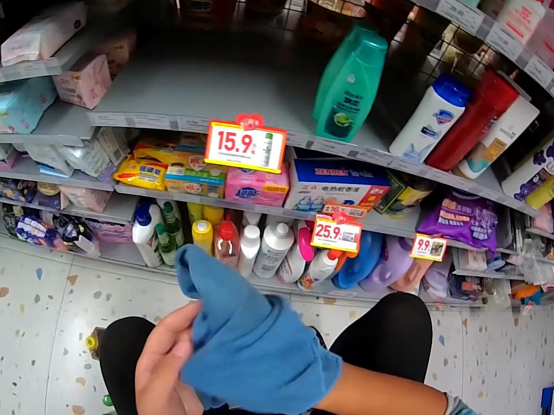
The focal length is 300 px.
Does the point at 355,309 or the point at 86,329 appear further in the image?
the point at 355,309

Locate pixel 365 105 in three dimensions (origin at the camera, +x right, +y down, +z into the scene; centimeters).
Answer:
(11.2, -12.9, 34.3)

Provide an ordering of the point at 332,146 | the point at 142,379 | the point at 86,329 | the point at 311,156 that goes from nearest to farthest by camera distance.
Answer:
the point at 142,379 < the point at 332,146 < the point at 311,156 < the point at 86,329

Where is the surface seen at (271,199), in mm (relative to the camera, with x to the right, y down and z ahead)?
(-9, -15, 543)

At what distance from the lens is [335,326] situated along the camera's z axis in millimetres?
915

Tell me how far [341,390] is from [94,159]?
53.0 centimetres

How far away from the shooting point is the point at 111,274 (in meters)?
0.859

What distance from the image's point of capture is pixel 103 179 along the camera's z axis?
50.8cm

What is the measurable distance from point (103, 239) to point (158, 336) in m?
0.702

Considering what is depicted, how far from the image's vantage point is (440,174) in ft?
1.393

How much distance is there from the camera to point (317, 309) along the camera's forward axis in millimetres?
944

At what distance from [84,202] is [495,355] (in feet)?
5.618

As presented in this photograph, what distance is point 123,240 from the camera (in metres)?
0.808

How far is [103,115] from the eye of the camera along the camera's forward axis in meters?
0.356

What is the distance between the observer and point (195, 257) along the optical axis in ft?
0.795

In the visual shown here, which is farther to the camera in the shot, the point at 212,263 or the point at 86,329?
the point at 86,329

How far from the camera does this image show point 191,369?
205mm

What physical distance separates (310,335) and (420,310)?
1.015ft

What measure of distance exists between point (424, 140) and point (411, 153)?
3.2 cm

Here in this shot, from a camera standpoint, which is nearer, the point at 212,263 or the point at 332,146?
the point at 212,263

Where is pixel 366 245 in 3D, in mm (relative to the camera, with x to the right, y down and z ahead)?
(239, 98, 753)

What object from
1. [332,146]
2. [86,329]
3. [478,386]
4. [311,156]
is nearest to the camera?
[332,146]

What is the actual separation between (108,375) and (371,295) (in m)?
0.784
